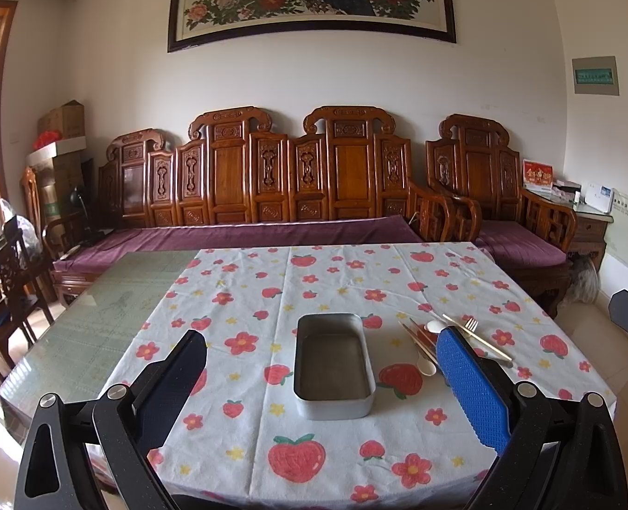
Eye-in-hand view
Is the spot at pixel (x=335, y=321) less than 1 m away from where the picture was taken?

Yes.

Compare the depth of the spot at pixel (x=199, y=141) and the spot at pixel (x=127, y=355); which is closer to the camera?

spot at pixel (x=127, y=355)

Figure out whether the spot at pixel (x=286, y=453) or the spot at pixel (x=494, y=102) is nearer the camera.

spot at pixel (x=286, y=453)

